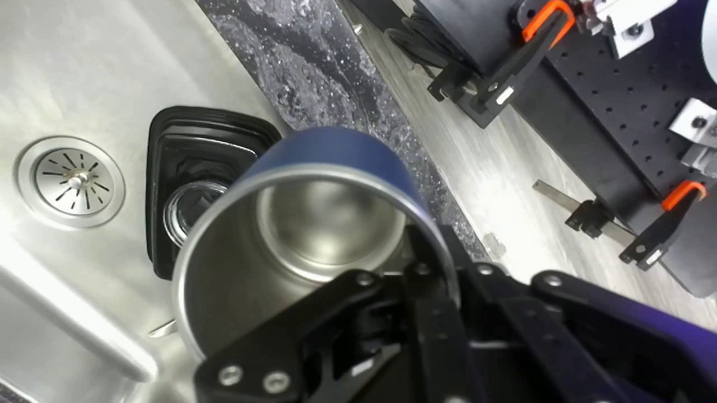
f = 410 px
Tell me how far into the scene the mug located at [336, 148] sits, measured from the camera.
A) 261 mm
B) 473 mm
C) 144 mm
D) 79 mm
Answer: C) 144 mm
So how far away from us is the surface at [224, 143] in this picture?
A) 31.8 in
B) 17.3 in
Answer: B) 17.3 in
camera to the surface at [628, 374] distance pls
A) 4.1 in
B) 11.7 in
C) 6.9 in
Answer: A) 4.1 in
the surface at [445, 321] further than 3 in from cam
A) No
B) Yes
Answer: B) Yes
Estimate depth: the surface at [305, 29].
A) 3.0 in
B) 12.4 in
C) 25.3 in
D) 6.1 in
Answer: B) 12.4 in
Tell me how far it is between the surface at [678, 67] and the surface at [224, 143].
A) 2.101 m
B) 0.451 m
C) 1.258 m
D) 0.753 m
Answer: B) 0.451 m
